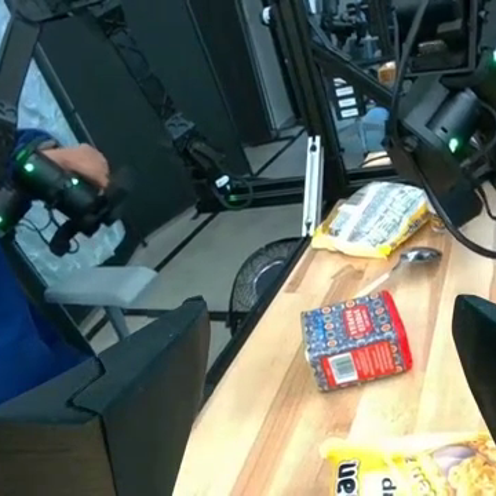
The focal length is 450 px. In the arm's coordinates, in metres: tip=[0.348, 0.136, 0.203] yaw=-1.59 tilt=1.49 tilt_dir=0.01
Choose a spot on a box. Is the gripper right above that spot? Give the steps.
Box: pixel (358, 352)
Where the gripper would land: below the image
Offset right in the image: about -0.019 m
Offset up in the image: about 0.192 m
Image right, in the arm's axes = (cos(yaw), sin(yaw)) = (cos(-1.59), sin(-1.59)) = (-0.019, -1.000)
Image up, in the arm's axes = (-sin(yaw), cos(yaw)) = (1.000, -0.019)
Move = offset right * image right + offset up * image up = -0.019 * (-0.019, -1.000) + 0.192 * (1.000, -0.019) = (0.192, 0.015) m
Target = tip + move = (0.348, 0.136) + (0.192, 0.015) = (0.540, 0.151) m
Length of the move = sqrt(0.192^2 + 0.015^2) = 0.193 m
Lined up (within 0.02 m)? 0.193 >= 0.02, so no
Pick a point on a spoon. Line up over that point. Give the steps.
Spoon: pixel (422, 255)
Where the gripper would land: below the image
Offset right in the image: about 0.066 m
Offset up in the image: about 0.349 m
Image right, in the arm's axes = (cos(yaw), sin(yaw)) = (cos(-1.59), sin(-1.59)) = (-0.019, -1.000)
Image up, in the arm's axes = (-sin(yaw), cos(yaw)) = (1.000, -0.019)
Move = offset right * image right + offset up * image up = 0.066 * (-0.019, -1.000) + 0.349 * (1.000, -0.019) = (0.348, -0.073) m
Target = tip + move = (0.348, 0.136) + (0.348, -0.073) = (0.696, 0.063) m
Length of the move = sqrt(0.348^2 + (-0.073)^2) = 0.356 m
Lined up before the move (within 0.02 m)? 0.356 >= 0.02, so no
